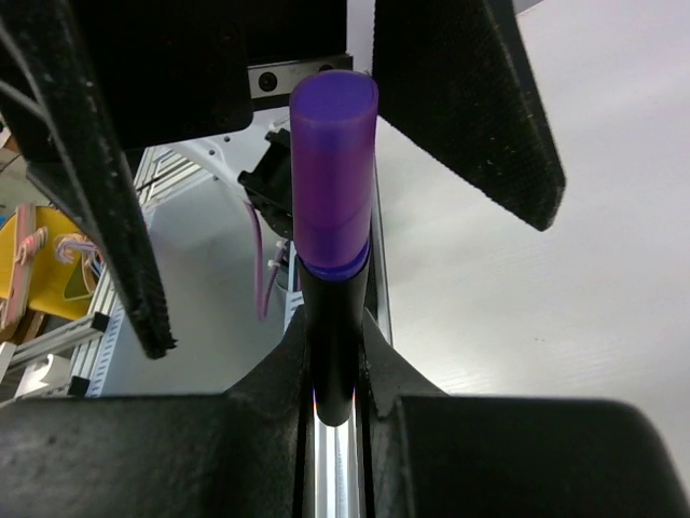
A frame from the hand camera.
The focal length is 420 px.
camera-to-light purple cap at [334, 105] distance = 7cm.
